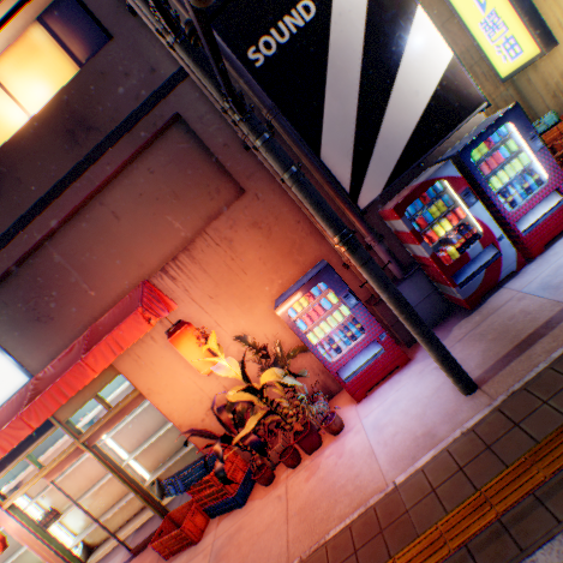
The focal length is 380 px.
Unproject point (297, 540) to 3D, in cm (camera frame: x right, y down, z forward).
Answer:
(20, 315, 451)

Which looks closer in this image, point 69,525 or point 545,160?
point 545,160

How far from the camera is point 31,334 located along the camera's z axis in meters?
7.17

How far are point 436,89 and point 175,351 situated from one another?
20.2 ft

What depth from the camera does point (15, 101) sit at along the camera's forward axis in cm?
738

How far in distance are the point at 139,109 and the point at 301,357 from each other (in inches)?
192

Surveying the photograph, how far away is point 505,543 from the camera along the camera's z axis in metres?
2.75

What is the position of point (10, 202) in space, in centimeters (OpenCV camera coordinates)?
(-435, -126, 659)

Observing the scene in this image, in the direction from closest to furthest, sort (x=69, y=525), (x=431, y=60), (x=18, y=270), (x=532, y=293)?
(x=532, y=293)
(x=431, y=60)
(x=18, y=270)
(x=69, y=525)

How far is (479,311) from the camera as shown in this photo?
5.71 m

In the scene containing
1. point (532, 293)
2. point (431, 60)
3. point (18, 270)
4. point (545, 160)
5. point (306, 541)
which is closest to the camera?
point (306, 541)

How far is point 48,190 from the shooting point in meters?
6.56

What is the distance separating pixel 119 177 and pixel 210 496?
220 inches

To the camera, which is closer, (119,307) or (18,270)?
(119,307)

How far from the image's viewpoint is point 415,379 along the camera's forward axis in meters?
5.46

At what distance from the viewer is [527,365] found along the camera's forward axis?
407 cm

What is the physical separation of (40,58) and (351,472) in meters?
8.57

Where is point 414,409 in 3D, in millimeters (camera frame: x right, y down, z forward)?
(1779, 1709, 4905)

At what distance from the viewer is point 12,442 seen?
6.10 m

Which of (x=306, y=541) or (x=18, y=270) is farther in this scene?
(x=18, y=270)

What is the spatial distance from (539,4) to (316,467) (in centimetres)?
965

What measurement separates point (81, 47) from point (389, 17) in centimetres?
534

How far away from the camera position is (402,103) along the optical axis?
6.13 m
